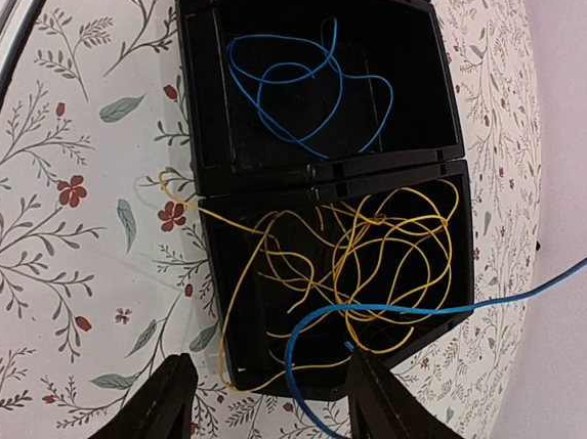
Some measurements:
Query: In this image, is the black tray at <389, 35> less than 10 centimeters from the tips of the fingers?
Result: no
